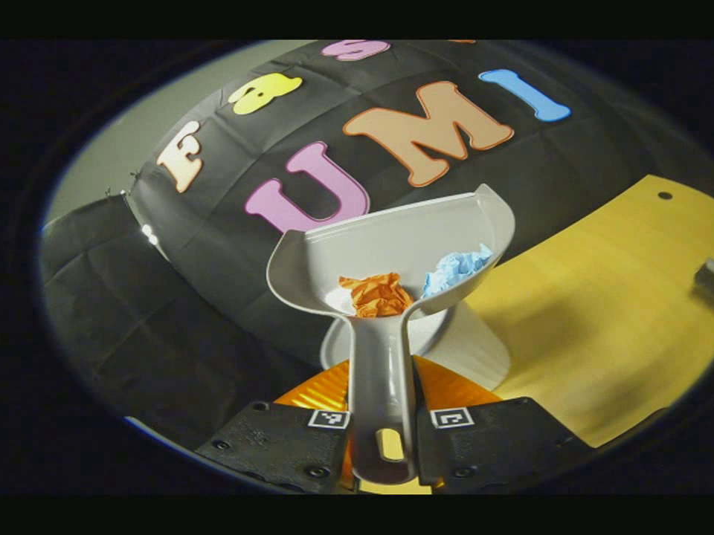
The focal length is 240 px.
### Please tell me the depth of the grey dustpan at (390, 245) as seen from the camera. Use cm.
20.1 cm.

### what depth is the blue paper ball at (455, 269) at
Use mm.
161 mm.

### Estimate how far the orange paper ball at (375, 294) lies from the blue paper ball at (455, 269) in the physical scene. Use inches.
2.5 in.

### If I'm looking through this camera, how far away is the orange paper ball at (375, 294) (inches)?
7.0 in.

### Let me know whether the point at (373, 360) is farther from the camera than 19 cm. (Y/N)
N.

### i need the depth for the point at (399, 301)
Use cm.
17.3 cm.

